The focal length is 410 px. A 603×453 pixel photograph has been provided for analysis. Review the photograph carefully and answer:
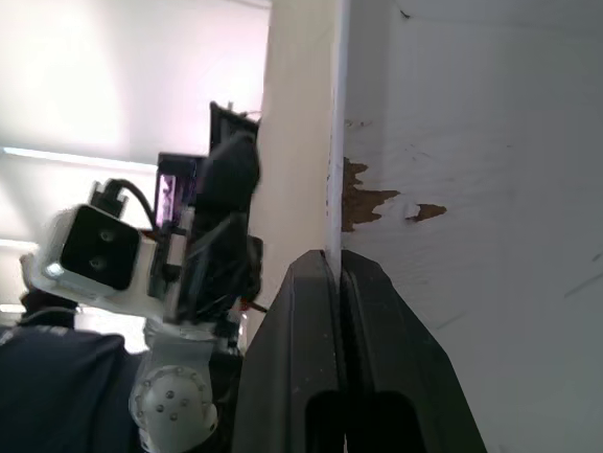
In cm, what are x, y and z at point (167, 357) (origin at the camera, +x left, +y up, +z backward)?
(9.2, -9.0, -28.0)

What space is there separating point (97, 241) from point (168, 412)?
14.1cm

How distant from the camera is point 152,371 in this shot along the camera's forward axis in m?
0.281

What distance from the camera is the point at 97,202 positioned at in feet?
0.766

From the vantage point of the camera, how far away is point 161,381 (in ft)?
0.927

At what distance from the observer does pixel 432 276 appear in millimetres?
129

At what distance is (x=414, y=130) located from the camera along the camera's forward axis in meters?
0.127

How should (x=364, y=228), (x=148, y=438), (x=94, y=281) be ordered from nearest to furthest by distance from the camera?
(x=364, y=228) < (x=94, y=281) < (x=148, y=438)

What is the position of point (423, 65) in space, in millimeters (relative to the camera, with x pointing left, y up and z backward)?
(-38, 50, -127)

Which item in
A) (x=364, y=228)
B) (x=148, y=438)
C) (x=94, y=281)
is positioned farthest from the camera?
(x=148, y=438)

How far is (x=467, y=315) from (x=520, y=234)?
31mm

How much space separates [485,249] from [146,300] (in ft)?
0.638

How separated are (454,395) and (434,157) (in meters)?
0.084

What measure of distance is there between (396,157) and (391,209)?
1.6 centimetres

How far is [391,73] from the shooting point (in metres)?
0.126

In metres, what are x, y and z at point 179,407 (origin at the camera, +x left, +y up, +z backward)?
(0.086, -0.128, -0.287)

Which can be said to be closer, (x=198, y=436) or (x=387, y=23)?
(x=387, y=23)

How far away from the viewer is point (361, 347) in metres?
0.064

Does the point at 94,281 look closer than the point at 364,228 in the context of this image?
No

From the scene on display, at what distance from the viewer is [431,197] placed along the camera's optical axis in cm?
12.8

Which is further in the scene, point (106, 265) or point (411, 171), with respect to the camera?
point (106, 265)

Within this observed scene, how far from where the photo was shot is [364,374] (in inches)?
2.40
